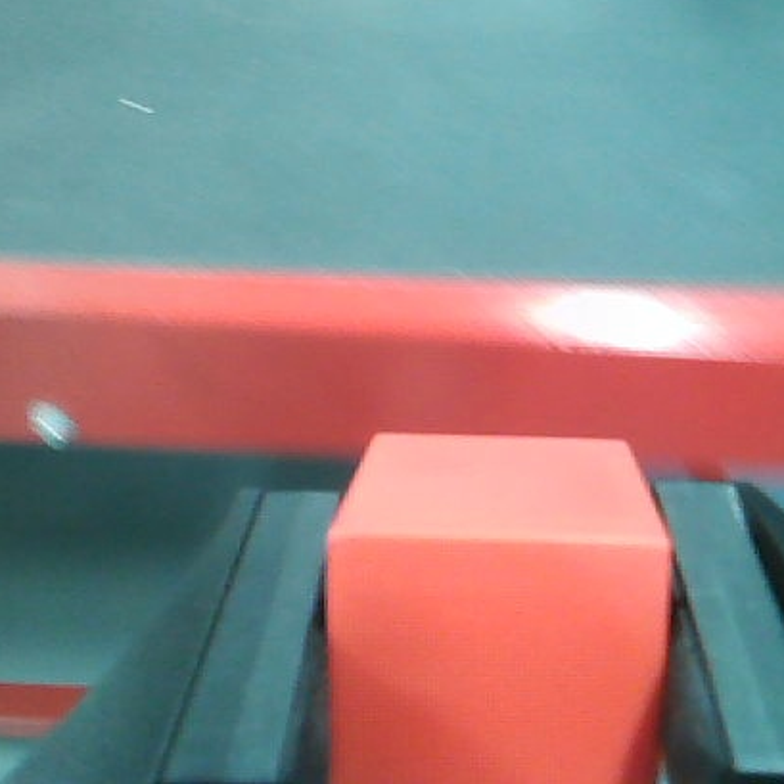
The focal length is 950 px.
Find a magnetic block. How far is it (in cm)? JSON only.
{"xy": [499, 568], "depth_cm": 9.0}
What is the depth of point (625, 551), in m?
0.09
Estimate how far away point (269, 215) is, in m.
0.51
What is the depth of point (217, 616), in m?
0.09
